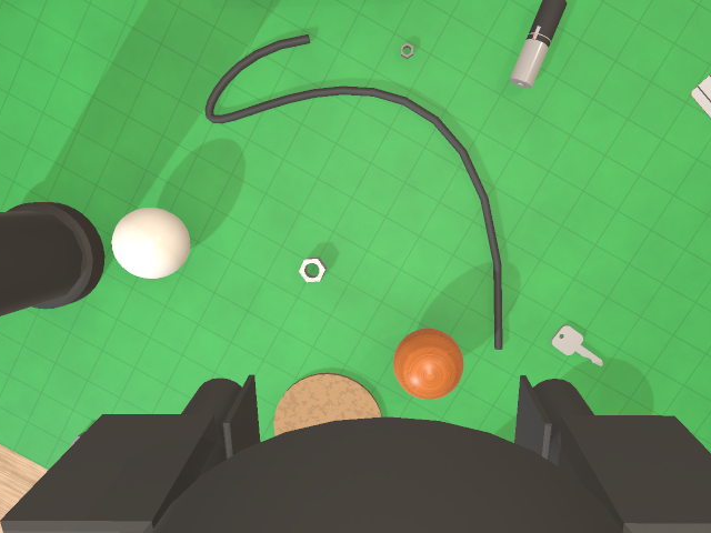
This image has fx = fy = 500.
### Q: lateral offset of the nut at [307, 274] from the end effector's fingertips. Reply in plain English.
It's 6.7 centimetres left.

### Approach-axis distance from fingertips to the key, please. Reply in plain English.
About 27.2 centimetres along the axis.

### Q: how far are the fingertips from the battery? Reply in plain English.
It measures 33.9 centimetres.

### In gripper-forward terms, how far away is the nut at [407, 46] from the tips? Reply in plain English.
Close to 31.1 centimetres.

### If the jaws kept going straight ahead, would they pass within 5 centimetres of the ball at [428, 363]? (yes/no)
no

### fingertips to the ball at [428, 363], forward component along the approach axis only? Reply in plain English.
Close to 22.5 centimetres.

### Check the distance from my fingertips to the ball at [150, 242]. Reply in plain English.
I estimate 30.4 centimetres.

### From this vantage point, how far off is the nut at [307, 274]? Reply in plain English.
That's 41.8 centimetres.

